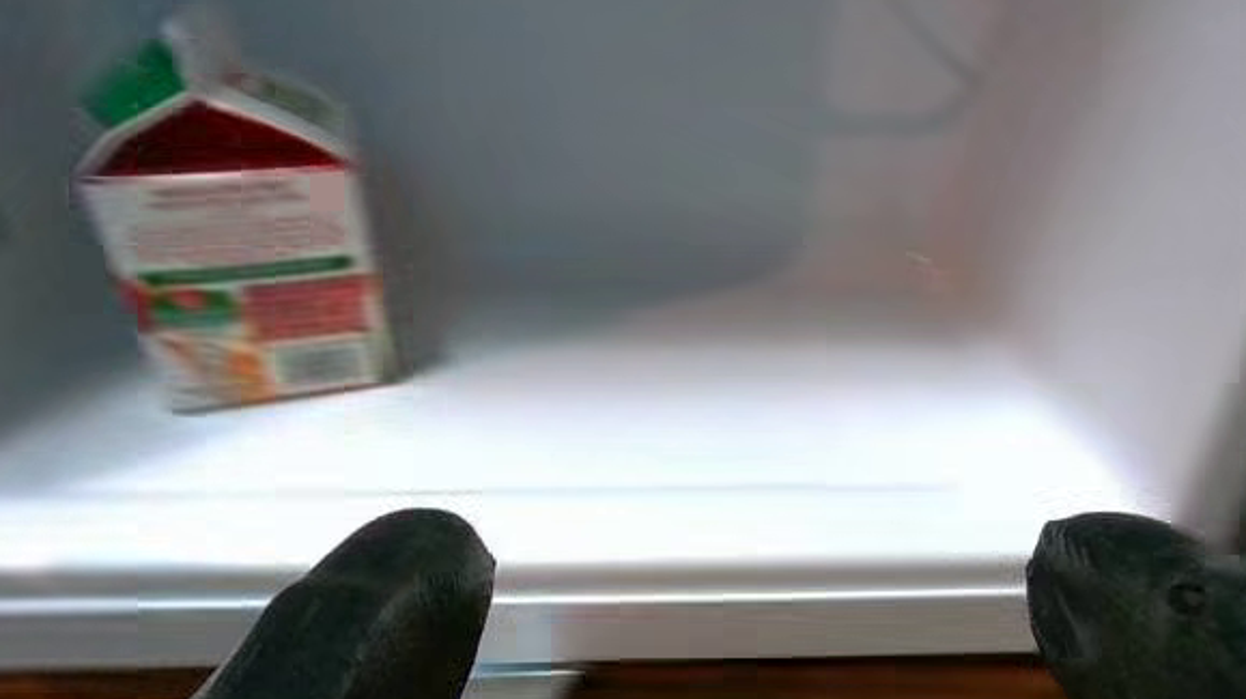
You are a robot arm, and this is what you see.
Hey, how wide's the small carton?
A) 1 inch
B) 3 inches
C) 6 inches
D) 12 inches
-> B) 3 inches
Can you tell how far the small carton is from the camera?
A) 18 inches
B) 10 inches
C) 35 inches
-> B) 10 inches
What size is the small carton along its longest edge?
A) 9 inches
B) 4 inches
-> B) 4 inches
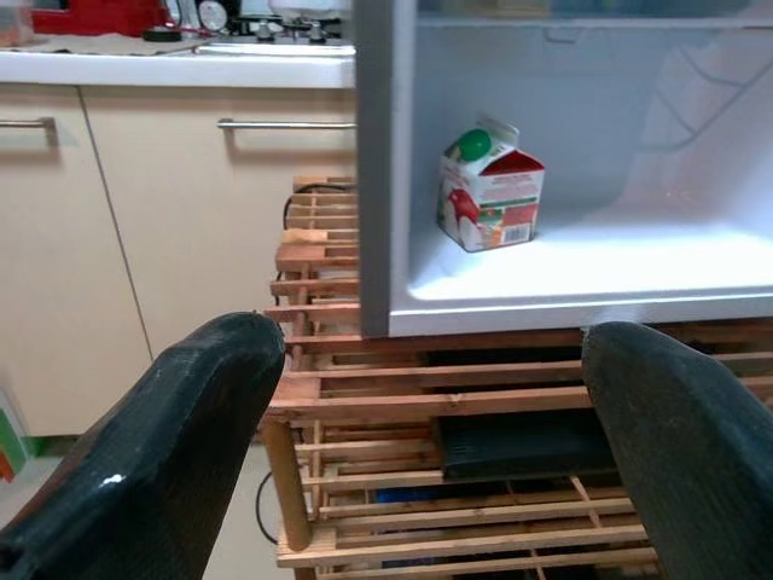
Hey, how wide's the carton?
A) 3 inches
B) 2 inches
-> A) 3 inches
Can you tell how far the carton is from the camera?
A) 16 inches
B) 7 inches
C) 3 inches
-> A) 16 inches
